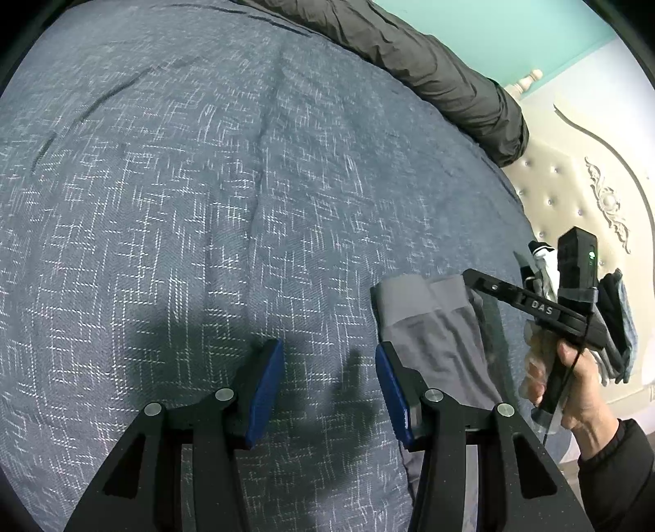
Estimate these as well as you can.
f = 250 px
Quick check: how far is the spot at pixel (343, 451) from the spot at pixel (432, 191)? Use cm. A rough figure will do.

33 cm

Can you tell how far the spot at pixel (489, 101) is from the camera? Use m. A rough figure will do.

0.60 m

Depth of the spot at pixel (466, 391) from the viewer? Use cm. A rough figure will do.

20 cm

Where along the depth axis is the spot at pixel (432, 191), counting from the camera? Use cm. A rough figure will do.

33 cm

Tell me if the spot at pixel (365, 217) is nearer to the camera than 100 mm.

no

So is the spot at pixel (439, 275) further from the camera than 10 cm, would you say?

yes

